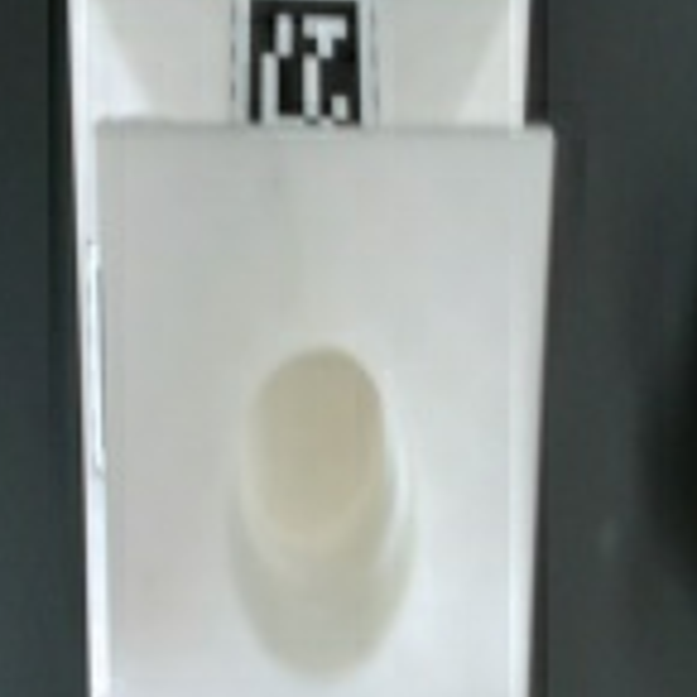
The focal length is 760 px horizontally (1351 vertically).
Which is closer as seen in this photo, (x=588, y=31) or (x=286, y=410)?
(x=286, y=410)

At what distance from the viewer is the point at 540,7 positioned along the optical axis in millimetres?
159

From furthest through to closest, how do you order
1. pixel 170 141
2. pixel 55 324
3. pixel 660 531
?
1. pixel 660 531
2. pixel 55 324
3. pixel 170 141

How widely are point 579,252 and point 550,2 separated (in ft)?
0.097

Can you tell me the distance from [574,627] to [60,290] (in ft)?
0.394

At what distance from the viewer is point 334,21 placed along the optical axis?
152mm

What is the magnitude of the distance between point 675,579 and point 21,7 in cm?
15.5

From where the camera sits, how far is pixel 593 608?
175mm

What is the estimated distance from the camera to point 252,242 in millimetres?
95

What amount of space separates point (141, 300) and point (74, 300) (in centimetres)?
6.7

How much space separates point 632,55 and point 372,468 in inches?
3.49

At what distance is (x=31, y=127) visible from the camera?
5.88 inches

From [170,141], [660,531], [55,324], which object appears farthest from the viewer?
[660,531]

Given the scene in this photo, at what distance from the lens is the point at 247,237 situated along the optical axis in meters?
0.095

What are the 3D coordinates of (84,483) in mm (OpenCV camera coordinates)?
(-57, 16, 158)

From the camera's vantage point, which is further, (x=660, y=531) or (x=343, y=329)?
(x=660, y=531)

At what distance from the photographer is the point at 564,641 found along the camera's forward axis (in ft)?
0.574

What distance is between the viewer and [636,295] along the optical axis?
168 mm

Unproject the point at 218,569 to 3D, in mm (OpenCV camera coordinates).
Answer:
(-17, 16, 99)

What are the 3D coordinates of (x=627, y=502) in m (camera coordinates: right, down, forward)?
(0.061, 0.019, 0.173)

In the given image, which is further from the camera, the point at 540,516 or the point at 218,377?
the point at 540,516

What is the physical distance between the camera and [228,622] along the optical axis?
9.9cm
